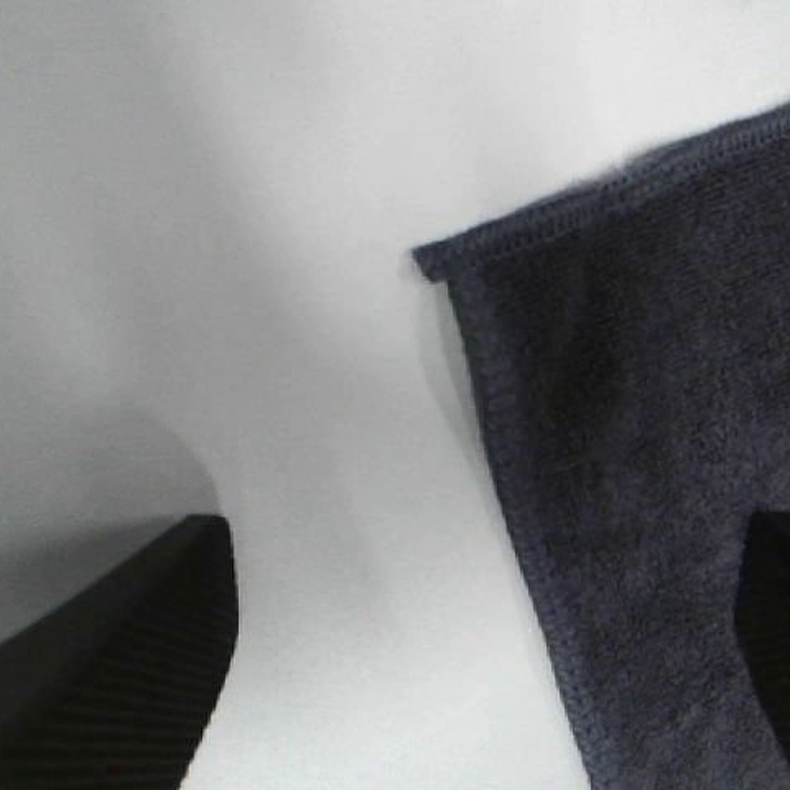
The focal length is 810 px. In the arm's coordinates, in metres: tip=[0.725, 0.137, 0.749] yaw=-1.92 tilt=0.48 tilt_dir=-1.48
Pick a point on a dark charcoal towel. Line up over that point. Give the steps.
Dark charcoal towel: at (746, 321)
Spot straight below the gripper: (427, 521)
Offset right in the picture ≈ 0.070 m
Offset up in the picture ≈ 0.033 m
Picture right, in the arm's axes = (cos(yaw), sin(yaw)) = (cos(-1.92), sin(-1.92)) = (-0.342, -0.940)
Picture up, in the arm's axes = (-sin(yaw), cos(yaw)) = (0.940, -0.342)
Move = offset right × picture right + offset up × picture up = 0.070 × (-0.342, -0.940) + 0.033 × (0.940, -0.342) = (0.007, -0.077) m
Goal = tip + move = (0.725, 0.137) + (0.007, -0.077) = (0.732, 0.060) m
Distance to move = √(0.007² + (-0.077)²) = 0.077 m
Already lined up (within 0.02 m)? 0.077 ≥ 0.02, so no
